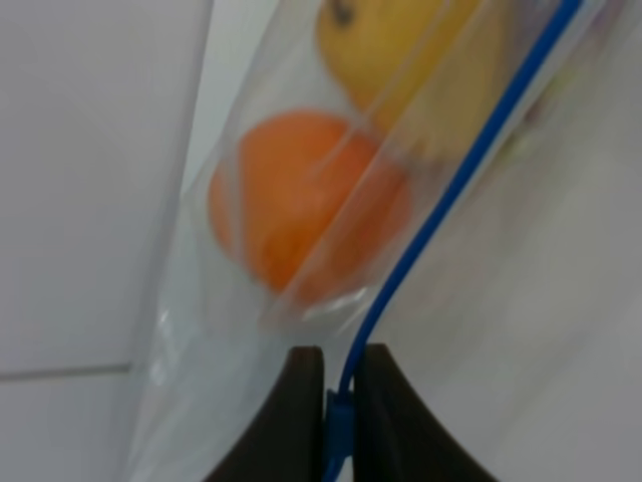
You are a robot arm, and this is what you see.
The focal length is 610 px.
At what distance from the camera does the spot at pixel <129, 257> appear, in centimeters?

35.3 cm

The spot at pixel <62, 206> — depth, in centimeters?

36.1 cm

The spot at pixel <9, 90> is how far from the camera, in centimeters?

33.8 cm

Camera distance of the spot at pixel <76, 337>, in centimeters?

36.1 cm

